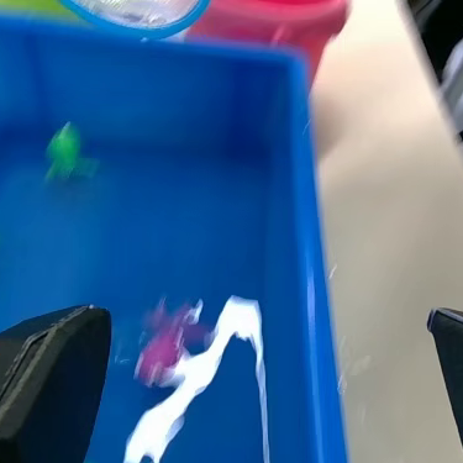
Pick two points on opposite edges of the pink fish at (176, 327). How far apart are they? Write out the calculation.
Real size ≈ 4.5 cm
Edge pixels: (134, 369), (200, 304)
Apparent size = √((200 - 134)² + (369 - 304)²) = 93 px
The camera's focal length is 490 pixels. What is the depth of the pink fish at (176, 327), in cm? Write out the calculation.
Depth = focal length × real size / apparent size = 490 × 4.5 / 93 = 23.7 cm
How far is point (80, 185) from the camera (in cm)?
27.5
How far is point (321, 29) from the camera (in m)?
0.304
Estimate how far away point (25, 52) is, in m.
0.259
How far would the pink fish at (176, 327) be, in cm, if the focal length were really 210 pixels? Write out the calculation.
Depth = focal length × real size / apparent size = 210 × 4.5 / 93 = 10.2 cm
